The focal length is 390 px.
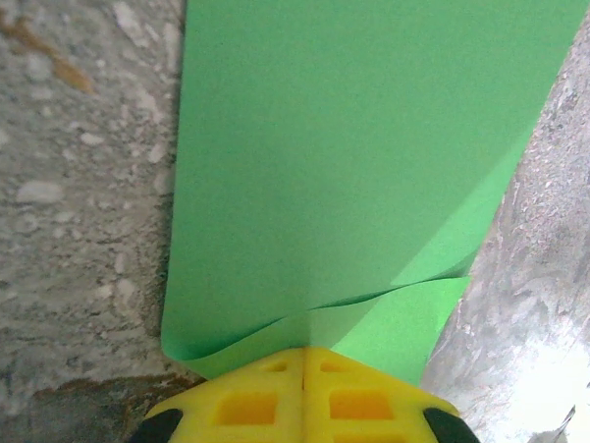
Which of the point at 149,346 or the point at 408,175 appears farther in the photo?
the point at 408,175

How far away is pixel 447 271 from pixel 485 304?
4.7cm

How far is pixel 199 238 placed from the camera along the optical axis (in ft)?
0.20

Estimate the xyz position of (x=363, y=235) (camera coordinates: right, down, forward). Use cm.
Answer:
(1.6, 0.3, 8.7)

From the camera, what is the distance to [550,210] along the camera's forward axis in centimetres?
15.1

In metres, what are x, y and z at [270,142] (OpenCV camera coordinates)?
(-0.004, -0.013, 0.062)

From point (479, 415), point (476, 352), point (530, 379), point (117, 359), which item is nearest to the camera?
point (117, 359)

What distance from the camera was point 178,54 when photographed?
49 mm

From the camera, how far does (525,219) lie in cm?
14.0

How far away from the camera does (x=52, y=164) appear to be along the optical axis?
1.79 inches

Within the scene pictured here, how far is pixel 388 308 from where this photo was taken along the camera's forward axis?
10.7 centimetres

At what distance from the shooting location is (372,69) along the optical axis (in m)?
0.07

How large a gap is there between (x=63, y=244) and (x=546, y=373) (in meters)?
0.37

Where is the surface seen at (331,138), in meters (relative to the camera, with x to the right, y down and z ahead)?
(0.007, -0.015, 0.070)

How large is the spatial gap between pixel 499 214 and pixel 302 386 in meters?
0.09

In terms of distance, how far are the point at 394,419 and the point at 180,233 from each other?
44mm

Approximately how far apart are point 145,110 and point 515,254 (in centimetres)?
14.8

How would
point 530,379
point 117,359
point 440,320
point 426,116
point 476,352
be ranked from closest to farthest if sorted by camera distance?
point 117,359
point 426,116
point 440,320
point 476,352
point 530,379

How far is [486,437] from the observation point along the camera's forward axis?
276mm

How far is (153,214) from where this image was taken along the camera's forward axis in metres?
0.06

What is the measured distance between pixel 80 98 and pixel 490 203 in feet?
0.36

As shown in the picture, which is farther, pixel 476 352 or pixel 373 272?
pixel 476 352

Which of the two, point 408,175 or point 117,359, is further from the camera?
point 408,175
